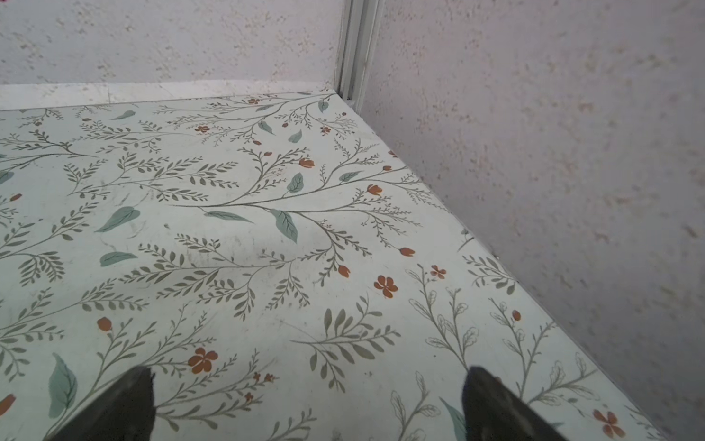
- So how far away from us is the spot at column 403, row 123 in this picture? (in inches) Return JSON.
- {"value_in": 16.9}
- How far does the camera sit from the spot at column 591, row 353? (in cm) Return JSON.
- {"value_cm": 28.7}
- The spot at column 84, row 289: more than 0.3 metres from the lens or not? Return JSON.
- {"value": false}
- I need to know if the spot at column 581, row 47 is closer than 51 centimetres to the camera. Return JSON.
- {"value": true}
